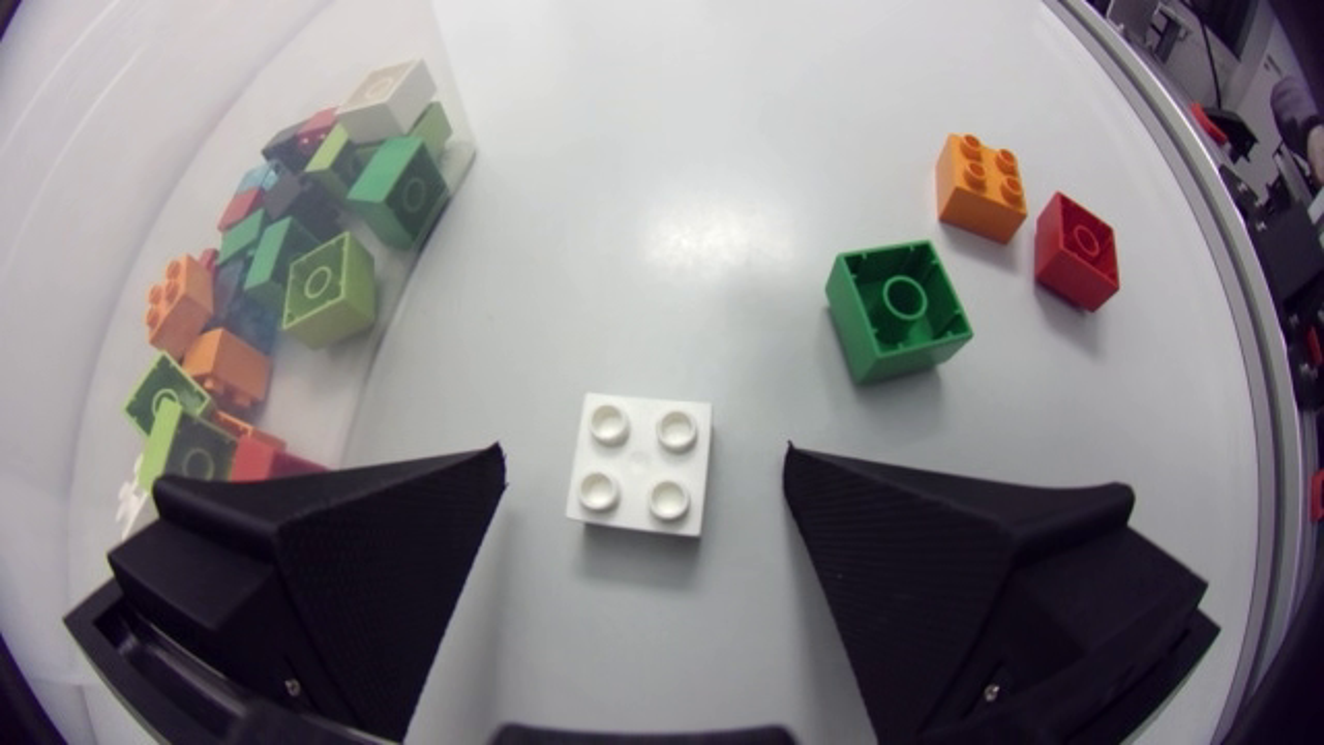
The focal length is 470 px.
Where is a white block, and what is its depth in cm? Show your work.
Position in the image: (646, 435)
Edge pixels: (576, 456), (706, 470)
Size in pixels = √((706 − 576)² + (470 − 456)²) = 131 px
Physical size ≈ 3.0 cm
Depth = focal length × physical size ÷ size in pixels = 470 × 3.0 ÷ 131 = 10.8 cm
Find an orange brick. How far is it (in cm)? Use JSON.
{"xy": [981, 195], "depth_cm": 12.5}
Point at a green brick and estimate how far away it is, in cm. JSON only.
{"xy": [334, 282], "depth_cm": 12.3}
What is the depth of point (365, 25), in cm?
9.9
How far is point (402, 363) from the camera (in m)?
0.148
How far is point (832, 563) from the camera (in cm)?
8.0
